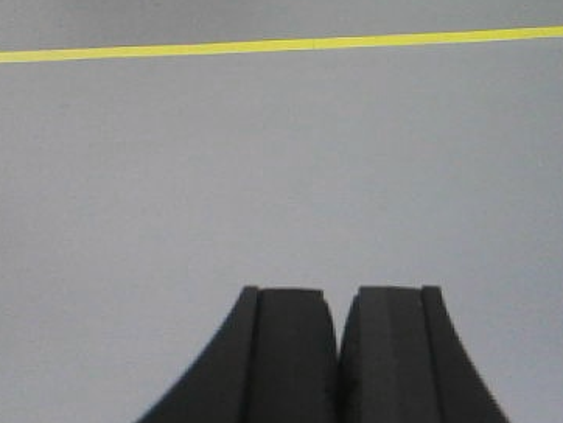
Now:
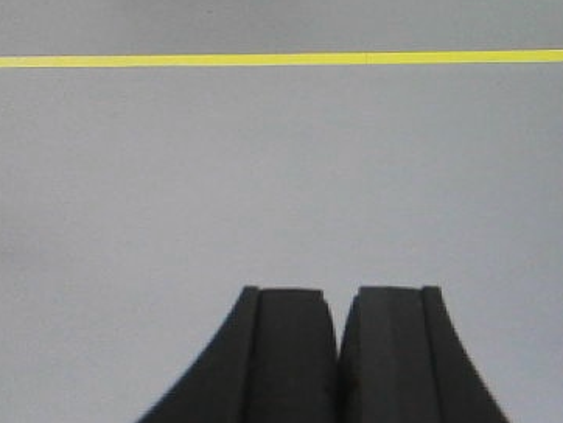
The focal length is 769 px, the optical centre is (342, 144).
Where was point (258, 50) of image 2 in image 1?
[208, 40]
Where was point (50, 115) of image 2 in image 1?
[2, 109]
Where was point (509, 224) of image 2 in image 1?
[451, 191]
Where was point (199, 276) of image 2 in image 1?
[156, 252]
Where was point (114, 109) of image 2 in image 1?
[66, 100]
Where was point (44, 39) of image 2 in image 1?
out of view
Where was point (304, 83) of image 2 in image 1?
[253, 69]
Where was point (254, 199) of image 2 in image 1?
[207, 179]
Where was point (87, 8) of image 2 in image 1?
[35, 5]
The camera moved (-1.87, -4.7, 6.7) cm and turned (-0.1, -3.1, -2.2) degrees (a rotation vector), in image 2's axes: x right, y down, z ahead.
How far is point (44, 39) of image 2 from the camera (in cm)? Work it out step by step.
Same point in image 1: out of view, so can't triangulate
Depth ≈ 209.3 cm
